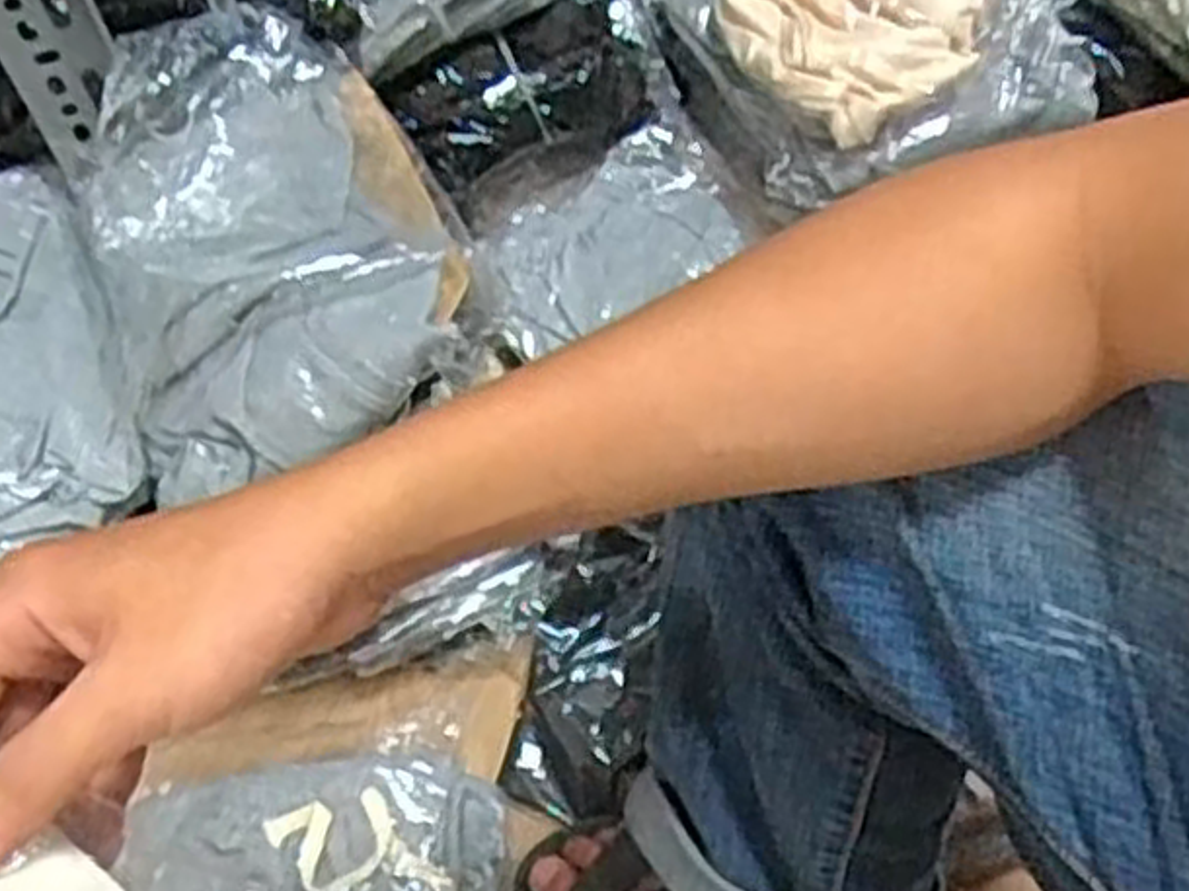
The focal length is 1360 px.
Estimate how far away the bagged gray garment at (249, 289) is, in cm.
76.8
